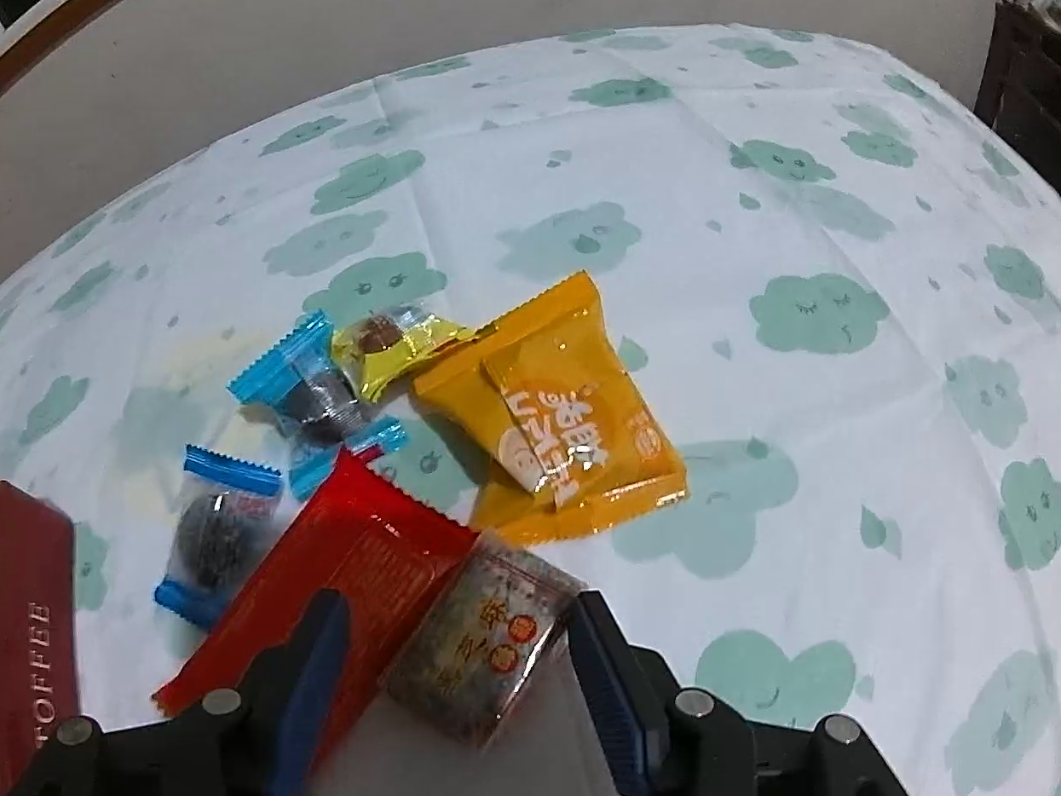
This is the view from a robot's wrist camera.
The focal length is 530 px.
Is the yellow-wrapped snack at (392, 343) narrow enough to go between the gripper's fingers at their full opening of 80 mm? Reply YES or NO.
YES.
Express, in the camera's frame, the shift needed to bring the long red packet at (369, 543) to the location of the yellow-wrapped snack at (392, 343): left/right, up/down, forward/back. [mm] Positive means right and down and forward.
5, -62, 14
